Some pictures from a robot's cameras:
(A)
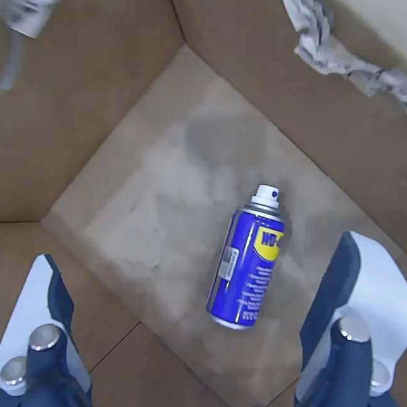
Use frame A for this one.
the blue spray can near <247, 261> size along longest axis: 11.6 cm.
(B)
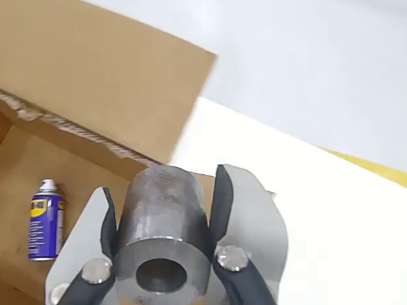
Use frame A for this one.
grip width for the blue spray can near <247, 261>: 4.3 cm.
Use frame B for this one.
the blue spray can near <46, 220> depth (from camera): 42.7 cm.
